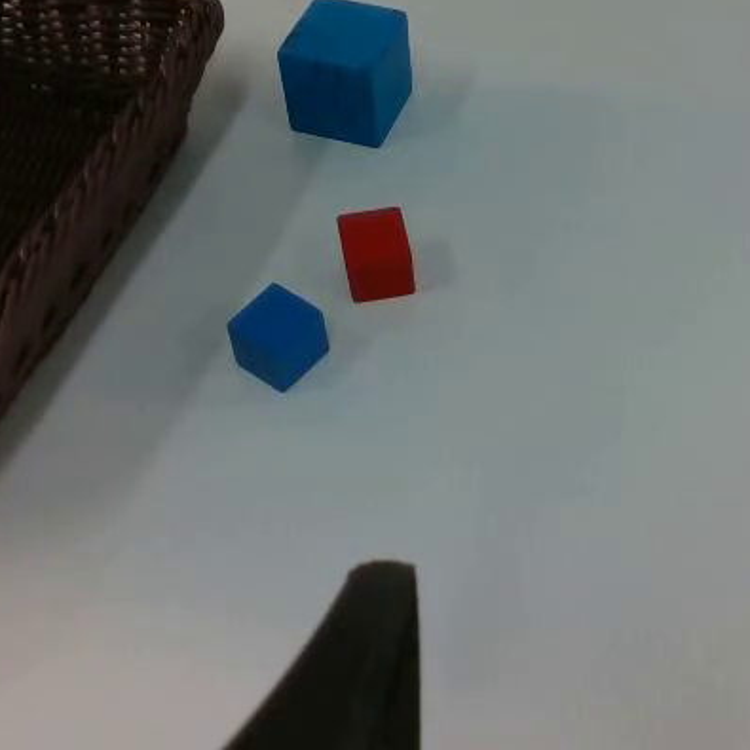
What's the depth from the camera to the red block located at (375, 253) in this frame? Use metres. The camera is 0.505 m from the red block located at (375, 253).
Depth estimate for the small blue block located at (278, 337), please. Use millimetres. Depth: 477 mm.
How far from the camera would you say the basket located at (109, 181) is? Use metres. Looks like 0.505 m.
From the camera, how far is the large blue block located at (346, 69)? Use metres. Close to 0.559 m.
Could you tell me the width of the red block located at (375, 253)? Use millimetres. My estimate is 29 mm.
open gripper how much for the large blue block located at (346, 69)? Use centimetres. roughly 7.3 cm
